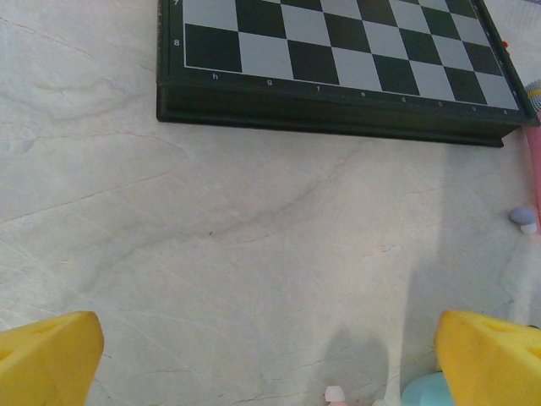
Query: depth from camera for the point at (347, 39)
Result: The point at (347, 39) sits about 28.5 centimeters away.
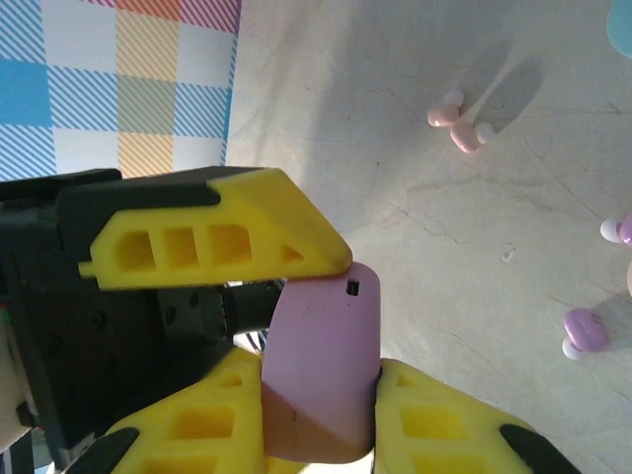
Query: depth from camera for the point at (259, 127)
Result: The point at (259, 127) sits about 53.7 centimeters away.
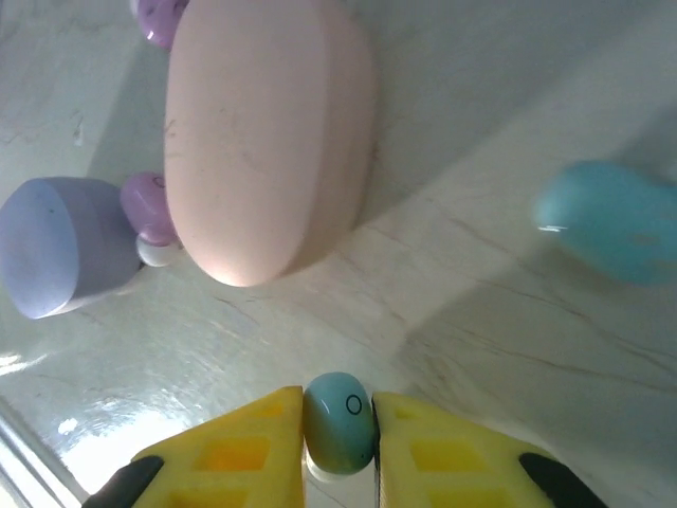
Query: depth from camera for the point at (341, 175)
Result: The point at (341, 175) sits about 7.6 centimeters away.
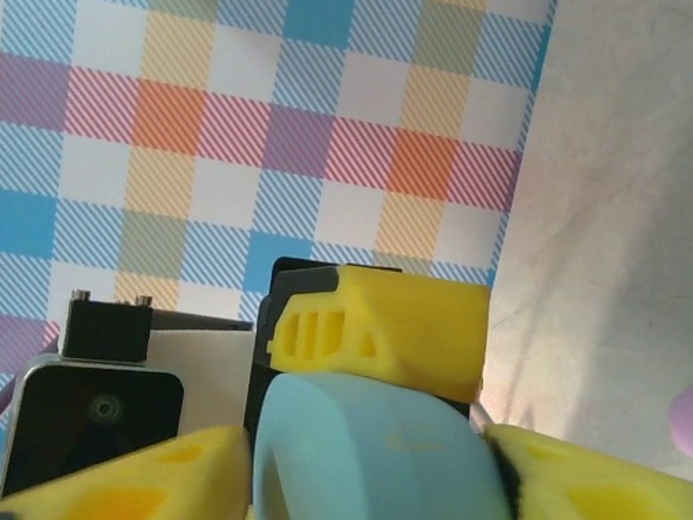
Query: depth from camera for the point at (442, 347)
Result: The point at (442, 347) sits about 9.5 centimeters away.
